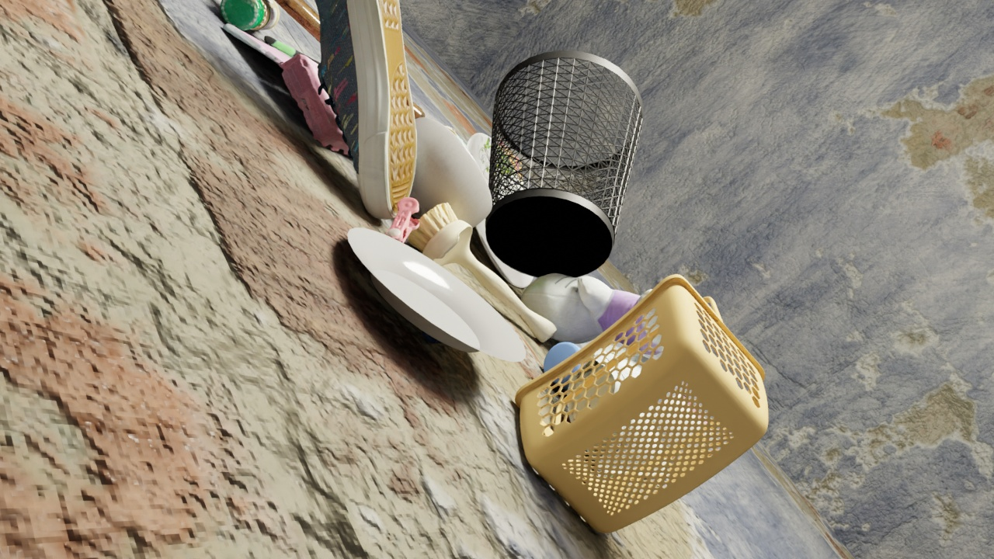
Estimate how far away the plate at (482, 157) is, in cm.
102.7
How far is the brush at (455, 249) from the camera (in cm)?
78.5
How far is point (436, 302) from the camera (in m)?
0.568
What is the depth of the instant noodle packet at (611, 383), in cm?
80.6
